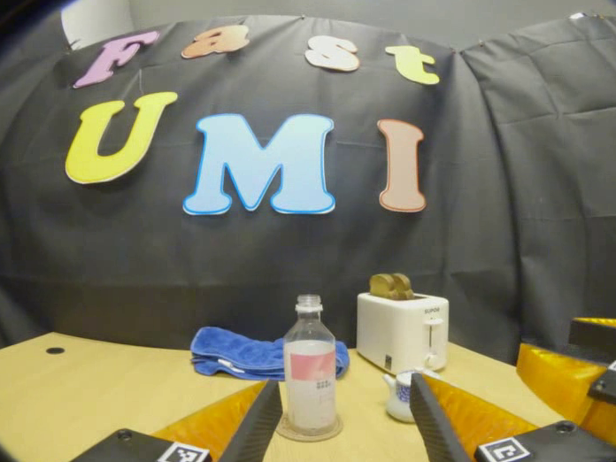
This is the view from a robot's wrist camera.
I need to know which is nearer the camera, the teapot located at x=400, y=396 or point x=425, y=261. The teapot located at x=400, y=396
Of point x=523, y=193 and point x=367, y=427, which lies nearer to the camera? Point x=367, y=427
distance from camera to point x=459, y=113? 32.2 inches
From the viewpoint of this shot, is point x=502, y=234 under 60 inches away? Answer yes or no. Yes
